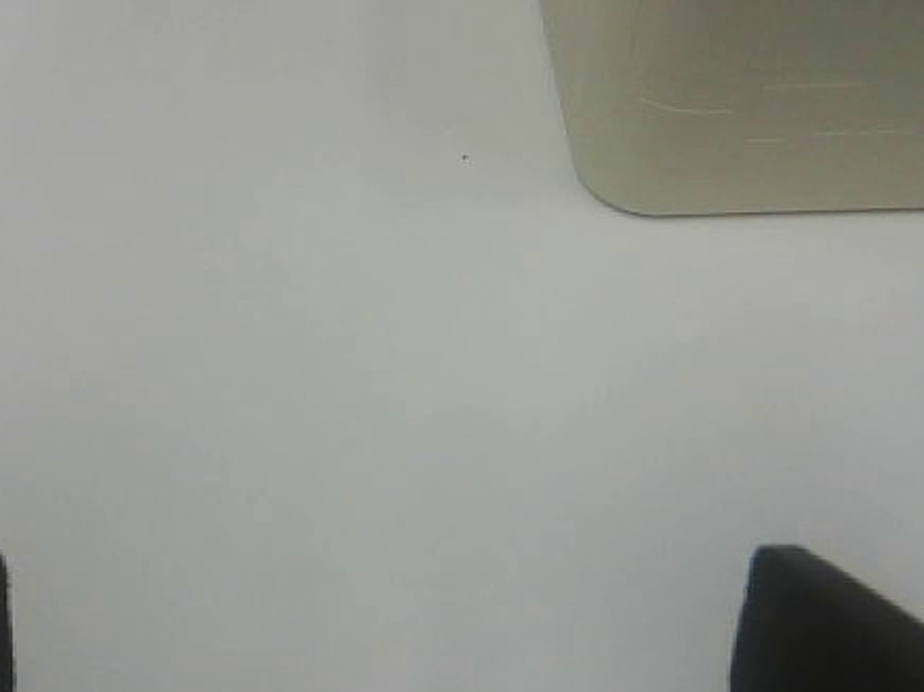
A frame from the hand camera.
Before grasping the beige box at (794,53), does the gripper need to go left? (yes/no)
No
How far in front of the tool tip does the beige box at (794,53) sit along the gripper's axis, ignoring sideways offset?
10.2 inches
